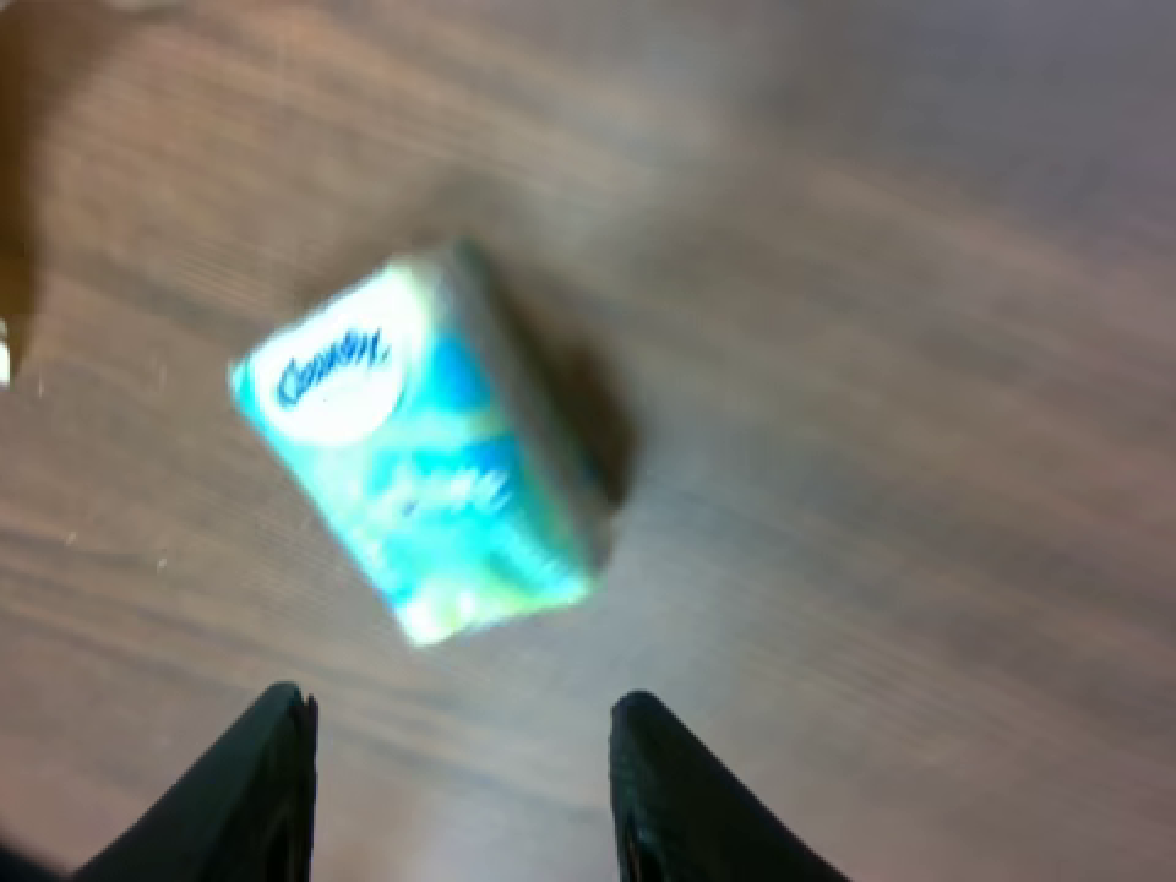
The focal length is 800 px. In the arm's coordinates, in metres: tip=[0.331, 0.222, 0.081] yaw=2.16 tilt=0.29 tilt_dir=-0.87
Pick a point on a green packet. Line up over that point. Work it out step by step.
Green packet: at (395, 403)
Where the gripper would land: (602, 425)
Error right in the picture ≈ -0.034 m
Error up in the picture ≈ 0.014 m
Picture right, in the arm's axes = (cos(yaw), sin(yaw)) = (cos(2.16), sin(2.16)) = (-0.556, 0.831)
Picture up, in the arm's axes = (-sin(yaw), cos(yaw)) = (-0.831, -0.556)
Move = error right × picture right + error up × picture up = -0.034 × (-0.556, 0.831) + 0.014 × (-0.831, -0.556) = (0.007, -0.036) m
Target = tip + move = (0.331, 0.222) + (0.007, -0.036) = (0.338, 0.186) m
Distance to move = √(0.007² + (-0.036)²) = 0.037 m
Lined up before moving (within 0.02 m)? 0.037 ≥ 0.02, so no
